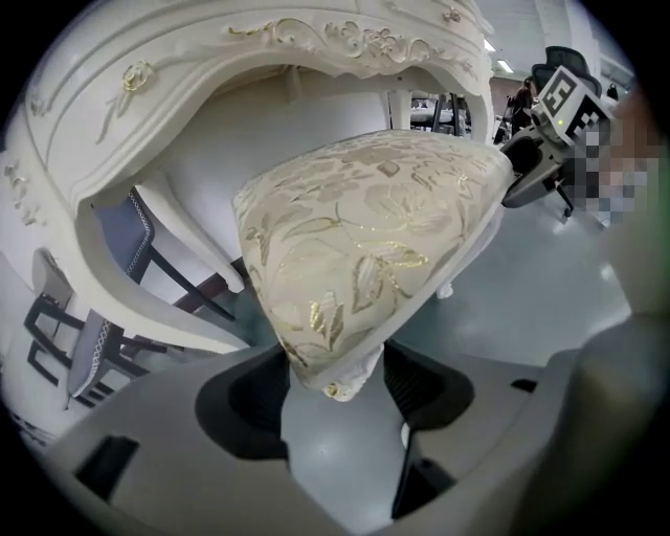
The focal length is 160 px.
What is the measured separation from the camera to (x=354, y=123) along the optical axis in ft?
1.612

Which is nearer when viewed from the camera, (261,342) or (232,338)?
(232,338)

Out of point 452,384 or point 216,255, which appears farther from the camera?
point 216,255

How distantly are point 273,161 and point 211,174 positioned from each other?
0.705 ft

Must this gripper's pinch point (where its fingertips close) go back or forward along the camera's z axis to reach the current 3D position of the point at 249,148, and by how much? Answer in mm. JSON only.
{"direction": "forward", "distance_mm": 299}

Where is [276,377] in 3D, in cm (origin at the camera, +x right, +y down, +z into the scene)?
(-3.0, 5.7, 6.9)

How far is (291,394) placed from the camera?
1.077ft

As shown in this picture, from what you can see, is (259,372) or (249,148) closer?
(259,372)

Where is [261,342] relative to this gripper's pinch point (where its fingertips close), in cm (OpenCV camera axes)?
(-23.5, 17.5, 31.8)

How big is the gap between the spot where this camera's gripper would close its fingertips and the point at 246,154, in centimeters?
61.1

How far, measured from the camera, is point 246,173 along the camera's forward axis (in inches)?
17.76

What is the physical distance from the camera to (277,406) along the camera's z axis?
6.6cm

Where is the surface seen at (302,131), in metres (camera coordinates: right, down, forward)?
(-0.119, -0.482, 0.448)

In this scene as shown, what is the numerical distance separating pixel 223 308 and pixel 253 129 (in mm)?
653

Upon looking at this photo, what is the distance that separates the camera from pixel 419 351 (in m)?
0.066

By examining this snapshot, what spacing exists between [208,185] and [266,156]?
219 millimetres

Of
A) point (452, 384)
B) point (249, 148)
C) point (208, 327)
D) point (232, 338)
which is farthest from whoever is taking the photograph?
point (249, 148)

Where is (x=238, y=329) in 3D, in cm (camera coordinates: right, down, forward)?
(-33.2, 20.9, 46.7)

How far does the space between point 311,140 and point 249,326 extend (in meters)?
0.686

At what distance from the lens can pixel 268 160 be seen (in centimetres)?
46.2

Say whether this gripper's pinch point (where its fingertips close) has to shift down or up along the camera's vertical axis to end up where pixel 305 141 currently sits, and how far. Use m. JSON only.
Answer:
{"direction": "up", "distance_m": 0.509}

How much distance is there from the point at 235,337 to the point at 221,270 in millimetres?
277

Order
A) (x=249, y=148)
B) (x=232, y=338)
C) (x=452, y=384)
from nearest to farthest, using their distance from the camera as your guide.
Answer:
(x=452, y=384) → (x=232, y=338) → (x=249, y=148)

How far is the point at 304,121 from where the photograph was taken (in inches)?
16.90

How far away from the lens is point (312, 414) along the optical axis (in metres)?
0.292

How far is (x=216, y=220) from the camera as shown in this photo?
46.5cm

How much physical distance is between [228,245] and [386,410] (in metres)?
0.713
